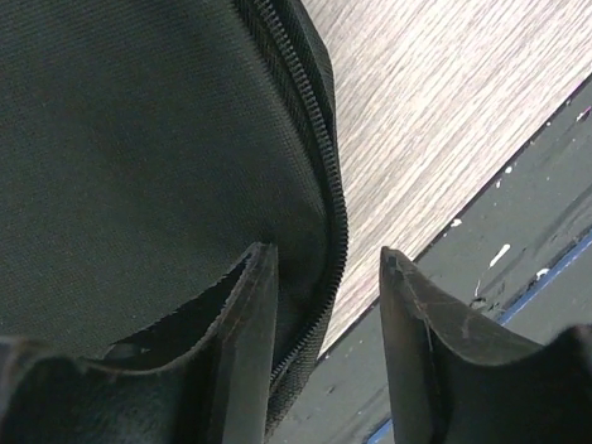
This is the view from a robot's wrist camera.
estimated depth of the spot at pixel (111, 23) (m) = 0.138
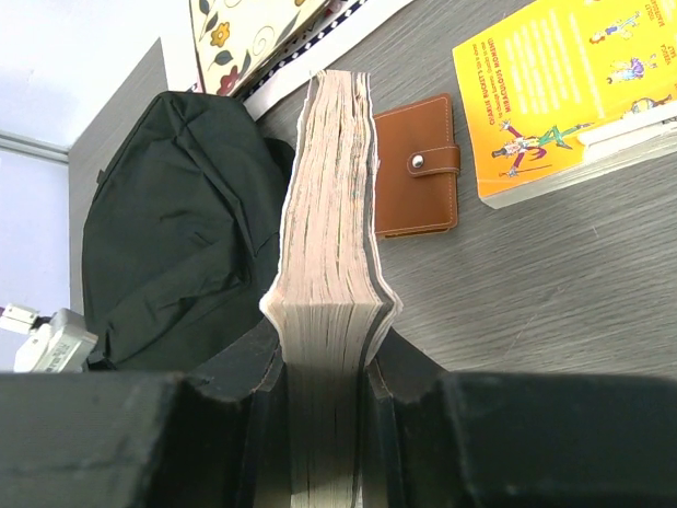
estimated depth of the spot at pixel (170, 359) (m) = 0.460
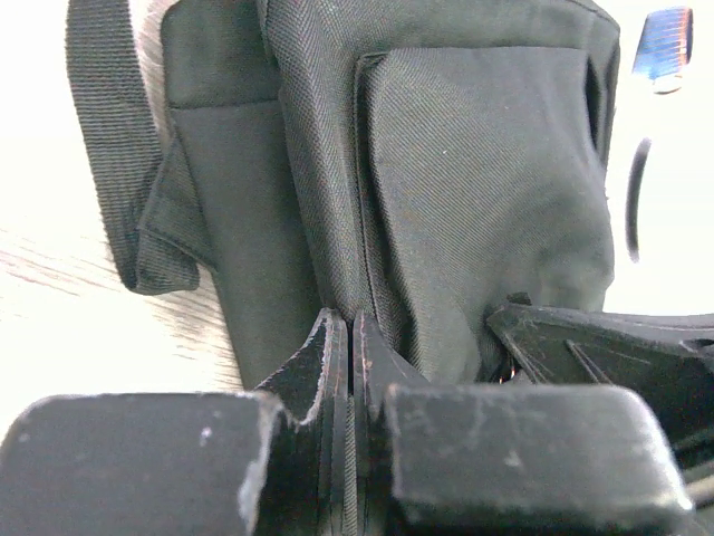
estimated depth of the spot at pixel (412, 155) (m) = 0.153
